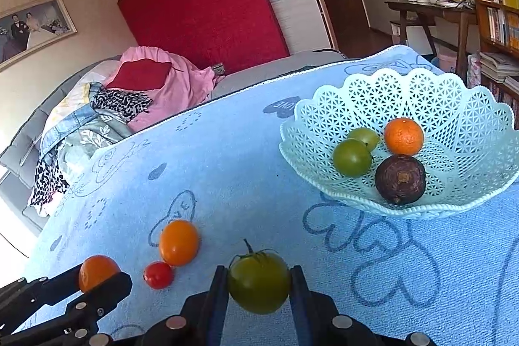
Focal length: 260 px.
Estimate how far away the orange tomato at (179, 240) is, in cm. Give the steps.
True size ≈ 4.2 cm
Edge pixels: (179, 219), (179, 265)
Size in the image = 265 - 219 = 46 px
Distance = focal length · true size / size in the image = 260 · 4.2 / 46 = 23.7 cm
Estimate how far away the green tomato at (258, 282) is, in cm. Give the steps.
True size ≈ 2.9 cm
Edge pixels: (245, 309), (273, 252)
Size in the image = √((273 - 245)² + (309 - 252)²) = 64 px
Distance = focal length · true size / size in the image = 260 · 2.9 / 64 = 11.8 cm
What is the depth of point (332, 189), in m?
0.16
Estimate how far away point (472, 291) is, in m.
0.12
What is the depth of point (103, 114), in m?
1.08
